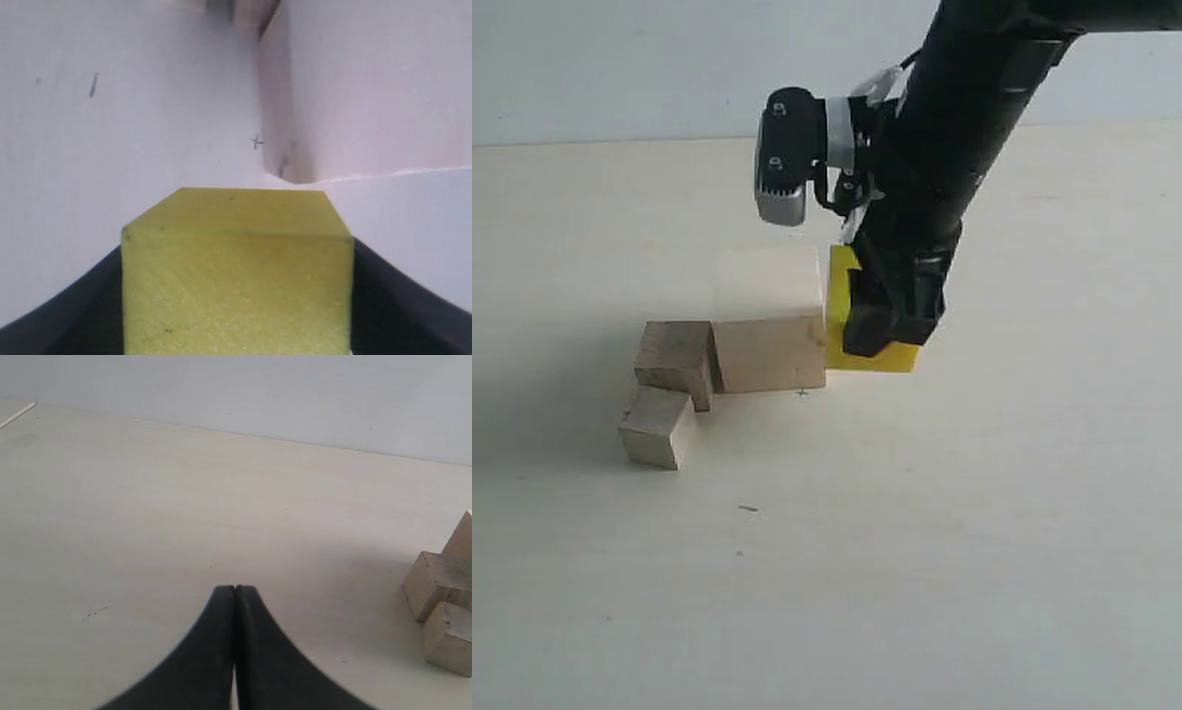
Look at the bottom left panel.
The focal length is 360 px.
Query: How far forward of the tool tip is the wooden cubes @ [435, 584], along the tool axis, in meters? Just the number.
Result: 0.189
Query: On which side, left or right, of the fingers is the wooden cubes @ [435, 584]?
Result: right
